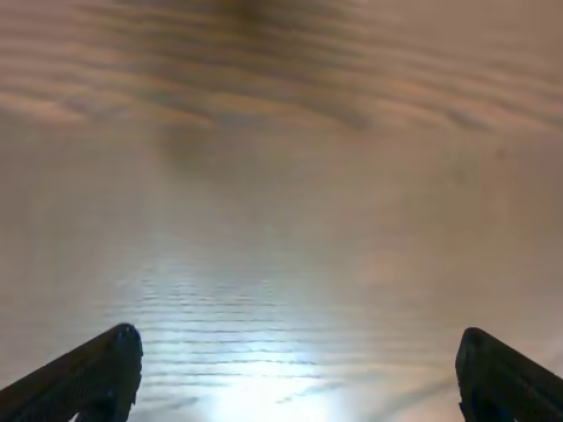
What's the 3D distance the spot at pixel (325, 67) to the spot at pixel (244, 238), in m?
Approximately 0.126 meters.
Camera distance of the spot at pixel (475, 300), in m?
Estimated at 0.282 meters.
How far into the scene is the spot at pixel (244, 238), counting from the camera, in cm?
Looks like 25.3 centimeters.
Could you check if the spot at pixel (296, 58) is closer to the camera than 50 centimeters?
yes
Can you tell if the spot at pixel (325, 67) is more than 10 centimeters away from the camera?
yes
